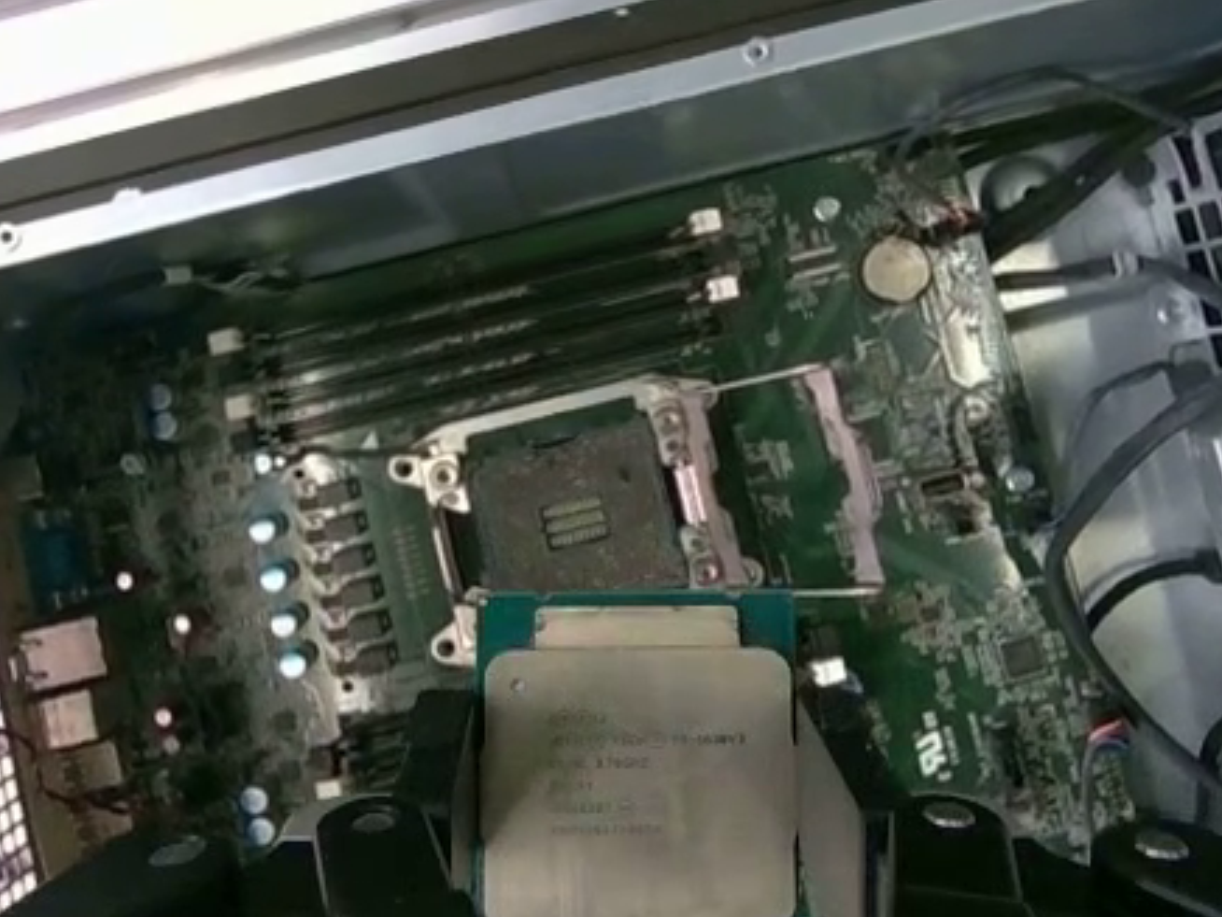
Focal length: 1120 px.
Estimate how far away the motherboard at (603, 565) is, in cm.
32.6
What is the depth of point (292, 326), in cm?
34.2
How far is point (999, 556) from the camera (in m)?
0.336
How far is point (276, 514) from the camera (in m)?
0.339
